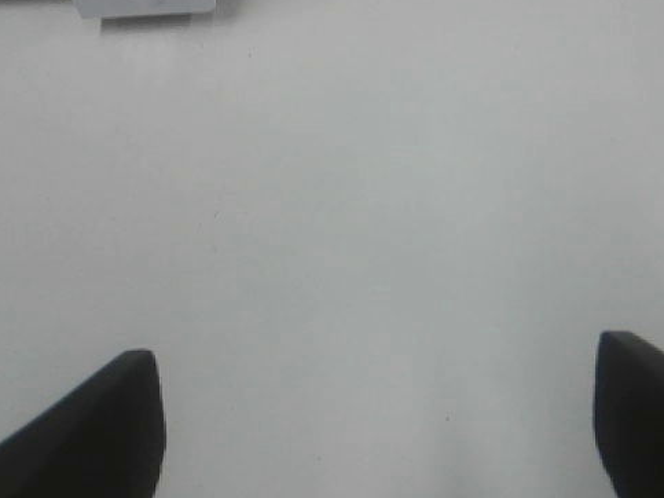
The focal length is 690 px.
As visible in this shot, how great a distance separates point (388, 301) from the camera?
1.236ft

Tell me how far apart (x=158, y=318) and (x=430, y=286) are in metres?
0.15

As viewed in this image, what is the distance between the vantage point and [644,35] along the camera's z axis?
18.08 inches

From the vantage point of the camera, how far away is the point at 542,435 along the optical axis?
338mm

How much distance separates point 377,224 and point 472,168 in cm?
7.0

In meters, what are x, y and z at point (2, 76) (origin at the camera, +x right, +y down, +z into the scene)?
(-0.221, -0.116, 0.472)

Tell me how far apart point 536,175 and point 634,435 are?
1.056 feet

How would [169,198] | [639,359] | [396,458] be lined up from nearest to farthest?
[639,359] → [396,458] → [169,198]

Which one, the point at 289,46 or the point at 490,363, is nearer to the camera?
the point at 490,363

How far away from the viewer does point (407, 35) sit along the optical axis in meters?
0.47

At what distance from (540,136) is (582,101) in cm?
4.2

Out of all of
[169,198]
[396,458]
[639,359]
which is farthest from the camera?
[169,198]

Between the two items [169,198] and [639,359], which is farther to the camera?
[169,198]

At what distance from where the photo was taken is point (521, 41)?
1.514ft

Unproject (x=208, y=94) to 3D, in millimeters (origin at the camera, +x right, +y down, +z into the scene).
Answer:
(-82, -102, 455)

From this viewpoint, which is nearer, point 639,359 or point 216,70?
point 639,359

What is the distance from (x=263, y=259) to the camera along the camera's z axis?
1.294ft

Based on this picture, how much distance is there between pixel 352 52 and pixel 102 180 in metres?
0.18

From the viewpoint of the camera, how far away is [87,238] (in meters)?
0.41

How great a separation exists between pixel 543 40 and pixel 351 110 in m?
0.14

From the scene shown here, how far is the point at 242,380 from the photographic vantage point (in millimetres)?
361

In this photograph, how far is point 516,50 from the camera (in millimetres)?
458

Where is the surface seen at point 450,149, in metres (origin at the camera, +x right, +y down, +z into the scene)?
(0.074, -0.062, 0.423)
